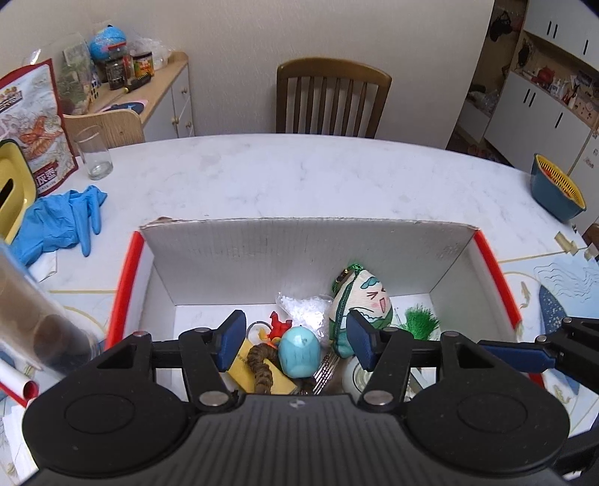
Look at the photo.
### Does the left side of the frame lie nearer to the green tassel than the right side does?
No.

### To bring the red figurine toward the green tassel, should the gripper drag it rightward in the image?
Yes.

